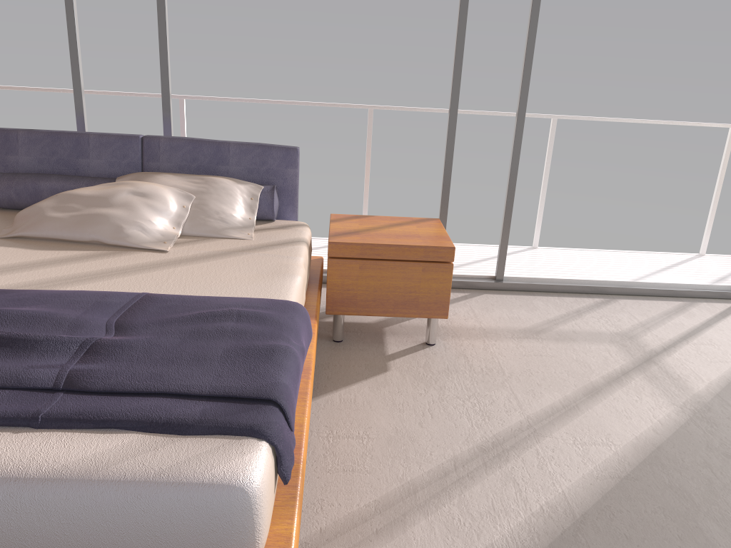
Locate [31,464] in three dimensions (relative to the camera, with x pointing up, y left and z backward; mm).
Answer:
(-415, 730, -1382)

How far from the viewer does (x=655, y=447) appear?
257 cm

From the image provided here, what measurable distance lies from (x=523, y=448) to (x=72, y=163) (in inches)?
106

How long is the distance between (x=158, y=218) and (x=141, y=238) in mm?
160

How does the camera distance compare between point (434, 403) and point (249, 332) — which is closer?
point (249, 332)

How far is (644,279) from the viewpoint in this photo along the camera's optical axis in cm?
435

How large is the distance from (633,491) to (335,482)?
1082 mm

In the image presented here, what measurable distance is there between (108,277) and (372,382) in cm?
125

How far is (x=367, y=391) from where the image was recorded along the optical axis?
2865mm

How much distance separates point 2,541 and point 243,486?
529 mm

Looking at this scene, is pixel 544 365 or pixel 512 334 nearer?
pixel 544 365

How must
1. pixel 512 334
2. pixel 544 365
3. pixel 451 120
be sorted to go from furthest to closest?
pixel 451 120 > pixel 512 334 > pixel 544 365

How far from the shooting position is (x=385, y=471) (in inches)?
91.6

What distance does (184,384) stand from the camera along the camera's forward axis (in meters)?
1.67

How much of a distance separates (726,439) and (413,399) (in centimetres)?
131

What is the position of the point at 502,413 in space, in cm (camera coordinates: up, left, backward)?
(-61, -60, -275)

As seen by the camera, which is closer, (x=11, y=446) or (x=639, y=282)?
(x=11, y=446)

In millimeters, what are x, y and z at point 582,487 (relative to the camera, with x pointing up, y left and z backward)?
(-777, -790, -2300)

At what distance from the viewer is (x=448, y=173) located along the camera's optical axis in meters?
3.92

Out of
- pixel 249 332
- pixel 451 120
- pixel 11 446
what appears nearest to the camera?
pixel 11 446

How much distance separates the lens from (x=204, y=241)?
2.96 m

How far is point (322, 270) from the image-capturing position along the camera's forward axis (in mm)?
3496

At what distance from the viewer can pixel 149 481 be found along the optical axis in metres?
1.37
